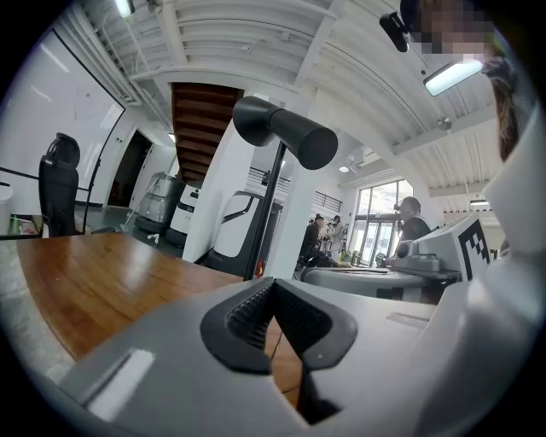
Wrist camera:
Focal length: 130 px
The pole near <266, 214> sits 0.15 metres from the camera.
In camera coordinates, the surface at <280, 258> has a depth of 1.10 metres.
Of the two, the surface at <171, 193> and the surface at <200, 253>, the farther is the surface at <171, 193>.
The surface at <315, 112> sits 1.25 metres from the camera.
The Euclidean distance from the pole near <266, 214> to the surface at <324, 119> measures 1.74 metres.
